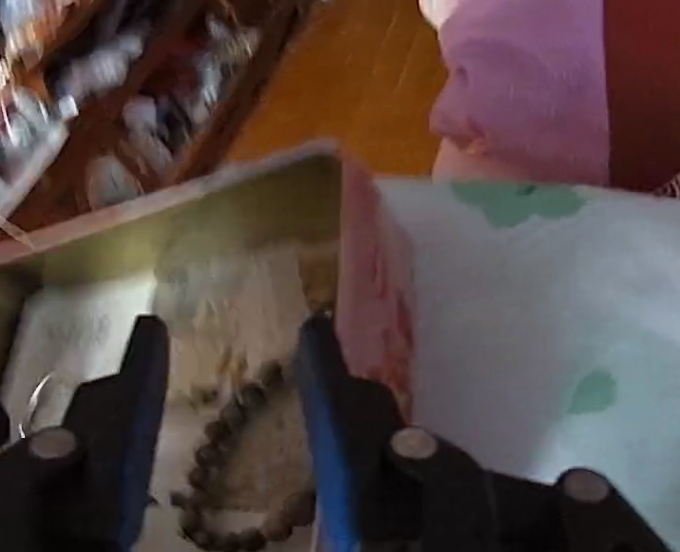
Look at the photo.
### Tell me if the surface at <275, 64> is nearer to the camera than 130 inches. Answer yes or no.
Yes

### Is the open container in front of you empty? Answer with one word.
No

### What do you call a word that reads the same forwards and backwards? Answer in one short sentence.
A word that reads the same forwards and backwards is called a palindrome.

### Tell me how far into the scene the box at pixel <375, 290> sits, measured from the camera. In inches, please.
Around 6 inches

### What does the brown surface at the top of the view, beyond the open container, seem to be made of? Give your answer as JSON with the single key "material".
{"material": "wood"}

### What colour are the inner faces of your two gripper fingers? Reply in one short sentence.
The inner faces of my gripper fingers are blue.

